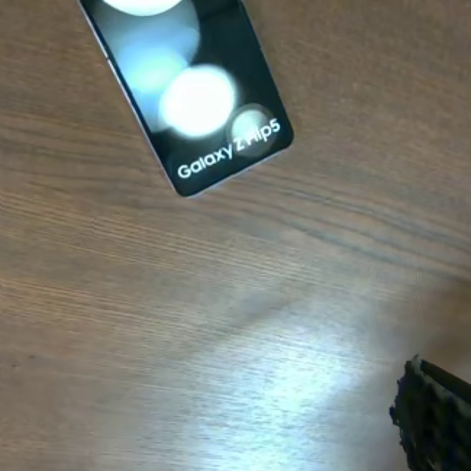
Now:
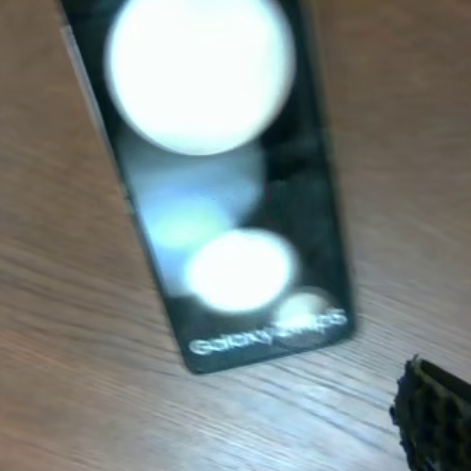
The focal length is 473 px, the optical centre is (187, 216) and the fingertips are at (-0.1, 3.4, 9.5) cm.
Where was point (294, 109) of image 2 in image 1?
out of view
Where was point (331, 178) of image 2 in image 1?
[247, 17]
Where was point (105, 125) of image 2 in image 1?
[83, 3]
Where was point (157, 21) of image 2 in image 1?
out of view
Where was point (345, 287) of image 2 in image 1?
[275, 100]
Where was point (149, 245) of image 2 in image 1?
[131, 93]
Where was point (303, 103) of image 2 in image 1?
out of view
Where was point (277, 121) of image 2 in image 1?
out of view
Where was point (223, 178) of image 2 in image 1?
[173, 29]
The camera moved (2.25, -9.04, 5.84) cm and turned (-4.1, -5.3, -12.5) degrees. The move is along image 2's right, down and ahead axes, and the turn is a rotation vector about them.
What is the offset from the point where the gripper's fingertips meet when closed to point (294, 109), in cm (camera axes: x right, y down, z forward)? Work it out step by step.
Match in image 1: out of view, so can't triangulate
Estimated depth ≈ 15.2 cm
Right of the camera = (x − centre x) × depth / focal length = (294 − 187) × 15.2 / 473 = 3.4 cm
Down from the camera = (y − centre y) × depth / focal length = (109 − 216) × 15.2 / 473 = -3.4 cm
From the fingertips = (right, down, depth) − fingertips = (3.4, -3.4, 15.2) − (-0.1, 3.4, 9.5) = (3.5, -6.8, 5.7) cm
If I closed now, would that point be between the fingertips? no
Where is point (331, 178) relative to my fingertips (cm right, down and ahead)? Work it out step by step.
Match in image 1: (247, 17)
Lens distortion: small
Corrected for the turn = (247, 17) rotated by (4.1, 5.3, 12.5) degrees = (343, -5)
Disparity in y = -5 − 178 = -183 px
Pixels from centre = -5 − 216 = -221 px
Depth = (focal length × move down − pixels from centre × move ahead) / disparity = (473 × (-9.04) − (-221) × 5.84) / (-183) = (-4275.92 − (-1290.64)) / (-183) = -2985.28 / (-183) = 16.3 cm
Right of the camera = (x − centre x) × depth / focal length = (331 − 187) × 16.3 / 473 = 5.0 cm
Down from the camera = (y − centre y) × depth / focal length = (178 − 216) × 16.3 / 473 = -1.3 cm
From the fingertips = (right, down, depth) − fingertips = (5.0, -1.3, 16.3) − (-0.1, 3.4, 9.5) = (5.1, -4.7, 6.8) cm
If I closed now, would that point be between the fingertips? no
